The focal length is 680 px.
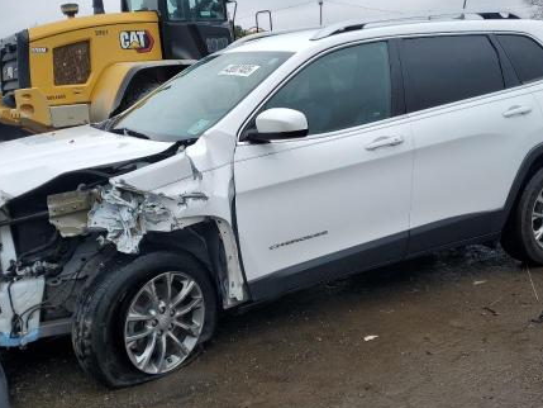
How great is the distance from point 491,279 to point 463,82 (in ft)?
4.89

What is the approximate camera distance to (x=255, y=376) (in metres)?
3.75

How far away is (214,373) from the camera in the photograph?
150 inches

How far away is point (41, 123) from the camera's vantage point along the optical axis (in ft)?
30.5

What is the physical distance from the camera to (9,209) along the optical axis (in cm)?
347

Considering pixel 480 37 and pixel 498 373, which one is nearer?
pixel 498 373

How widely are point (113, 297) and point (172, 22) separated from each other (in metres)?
7.38

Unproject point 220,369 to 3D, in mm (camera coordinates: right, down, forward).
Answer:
(-289, 941, 3850)

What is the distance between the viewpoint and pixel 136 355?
363cm

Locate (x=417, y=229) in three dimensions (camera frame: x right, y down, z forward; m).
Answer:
(0.95, 0.17, 4.45)

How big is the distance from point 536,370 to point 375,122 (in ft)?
5.60

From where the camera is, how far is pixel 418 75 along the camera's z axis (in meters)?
4.49

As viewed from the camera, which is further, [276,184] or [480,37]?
[480,37]

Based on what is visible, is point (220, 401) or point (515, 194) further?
point (515, 194)

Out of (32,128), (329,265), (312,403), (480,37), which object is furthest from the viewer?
(32,128)

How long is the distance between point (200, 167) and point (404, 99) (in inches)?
59.1

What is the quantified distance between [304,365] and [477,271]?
2047 mm

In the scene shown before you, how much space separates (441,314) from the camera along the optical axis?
4489 mm

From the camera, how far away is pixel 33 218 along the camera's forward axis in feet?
11.5

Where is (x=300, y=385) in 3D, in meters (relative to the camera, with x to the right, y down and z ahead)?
(0.16, 0.97, 3.62)

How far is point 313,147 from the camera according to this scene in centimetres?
398

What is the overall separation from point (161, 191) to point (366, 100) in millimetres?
1498

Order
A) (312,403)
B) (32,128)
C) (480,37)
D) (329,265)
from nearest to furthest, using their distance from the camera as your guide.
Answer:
(312,403)
(329,265)
(480,37)
(32,128)
